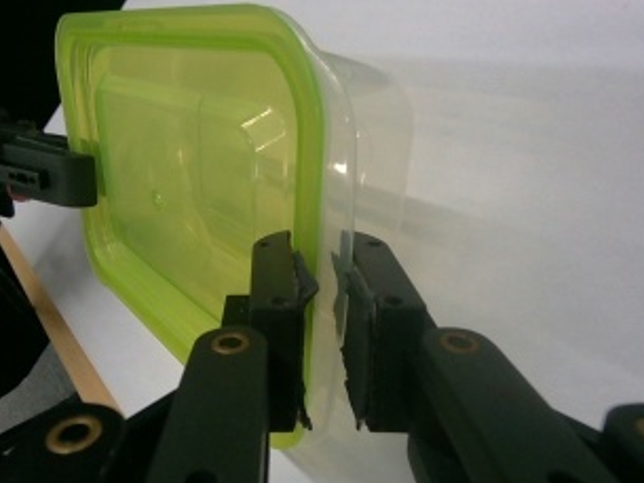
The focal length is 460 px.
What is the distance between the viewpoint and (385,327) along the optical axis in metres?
0.076

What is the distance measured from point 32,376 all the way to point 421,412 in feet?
4.989

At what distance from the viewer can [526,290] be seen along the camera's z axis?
139 mm

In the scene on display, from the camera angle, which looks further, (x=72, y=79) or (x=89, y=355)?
(x=89, y=355)

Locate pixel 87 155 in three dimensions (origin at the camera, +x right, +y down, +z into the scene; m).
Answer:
(-0.106, -0.039, 0.197)

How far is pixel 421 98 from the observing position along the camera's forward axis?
0.617 feet

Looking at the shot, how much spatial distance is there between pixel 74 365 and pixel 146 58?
0.186 metres

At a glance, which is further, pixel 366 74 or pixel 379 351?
pixel 366 74

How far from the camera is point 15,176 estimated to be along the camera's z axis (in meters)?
0.190

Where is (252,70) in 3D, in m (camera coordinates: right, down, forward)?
(-0.020, -0.049, 0.130)

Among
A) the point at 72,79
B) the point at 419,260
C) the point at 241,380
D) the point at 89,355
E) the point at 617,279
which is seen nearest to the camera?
the point at 241,380

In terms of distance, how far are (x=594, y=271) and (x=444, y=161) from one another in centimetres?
6.1

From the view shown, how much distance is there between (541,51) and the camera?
166 millimetres

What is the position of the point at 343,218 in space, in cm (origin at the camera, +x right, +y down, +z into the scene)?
(0.4, -0.5, 9.6)

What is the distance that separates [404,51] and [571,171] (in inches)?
3.64

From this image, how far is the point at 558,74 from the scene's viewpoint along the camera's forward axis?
16.0 cm

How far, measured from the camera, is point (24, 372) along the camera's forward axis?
1.201m

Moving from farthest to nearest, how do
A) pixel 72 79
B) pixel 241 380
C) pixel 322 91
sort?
pixel 72 79 > pixel 322 91 > pixel 241 380

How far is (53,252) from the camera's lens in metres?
0.320

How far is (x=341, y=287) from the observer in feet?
0.328

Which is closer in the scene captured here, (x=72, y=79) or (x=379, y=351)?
(x=379, y=351)

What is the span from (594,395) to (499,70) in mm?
113

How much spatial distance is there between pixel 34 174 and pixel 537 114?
198 millimetres
